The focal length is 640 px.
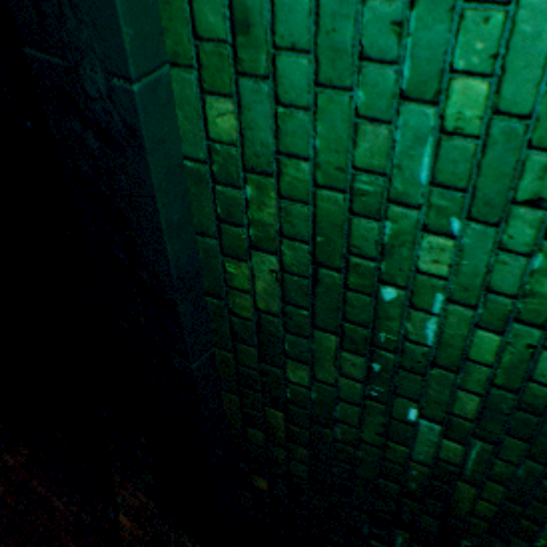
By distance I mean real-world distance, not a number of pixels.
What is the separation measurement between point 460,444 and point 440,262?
0.87m

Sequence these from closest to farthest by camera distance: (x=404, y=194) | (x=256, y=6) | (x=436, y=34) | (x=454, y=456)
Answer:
1. (x=436, y=34)
2. (x=256, y=6)
3. (x=404, y=194)
4. (x=454, y=456)

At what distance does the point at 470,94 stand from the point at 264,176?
0.67 meters

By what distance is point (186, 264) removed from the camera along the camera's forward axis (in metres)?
2.46

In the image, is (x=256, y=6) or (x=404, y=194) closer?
(x=256, y=6)

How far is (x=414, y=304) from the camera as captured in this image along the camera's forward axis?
218 cm

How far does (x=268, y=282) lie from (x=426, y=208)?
0.70m

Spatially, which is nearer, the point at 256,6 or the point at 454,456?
the point at 256,6

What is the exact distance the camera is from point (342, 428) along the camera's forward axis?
9.21 ft

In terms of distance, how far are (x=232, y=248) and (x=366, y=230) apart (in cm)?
54

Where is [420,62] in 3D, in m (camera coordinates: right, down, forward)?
(0.34, -0.49, 1.71)

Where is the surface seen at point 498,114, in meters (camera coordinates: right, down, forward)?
(0.53, -0.36, 1.70)

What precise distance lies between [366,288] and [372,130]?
0.57 meters

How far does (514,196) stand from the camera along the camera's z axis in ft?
5.91

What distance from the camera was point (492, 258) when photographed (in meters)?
1.94

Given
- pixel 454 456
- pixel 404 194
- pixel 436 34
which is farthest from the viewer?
pixel 454 456

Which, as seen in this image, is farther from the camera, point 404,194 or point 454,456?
point 454,456

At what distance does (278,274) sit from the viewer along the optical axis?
2.38m

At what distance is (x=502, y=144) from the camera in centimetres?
174

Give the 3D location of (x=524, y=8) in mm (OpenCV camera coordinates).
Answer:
(521, -539, 1545)

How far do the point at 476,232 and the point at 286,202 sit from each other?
0.59 metres

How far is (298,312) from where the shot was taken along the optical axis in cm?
246

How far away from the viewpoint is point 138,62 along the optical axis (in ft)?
6.35
